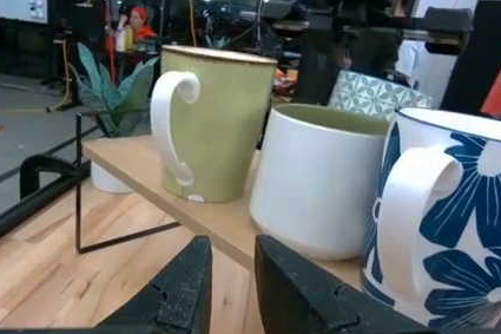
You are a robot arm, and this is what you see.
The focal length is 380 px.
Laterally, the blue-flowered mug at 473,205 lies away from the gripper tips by 10.8 centimetres right.
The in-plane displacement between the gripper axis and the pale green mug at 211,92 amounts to 0.1 centimetres left and 2.3 centimetres up.
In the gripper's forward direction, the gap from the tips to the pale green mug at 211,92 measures 19.5 centimetres.
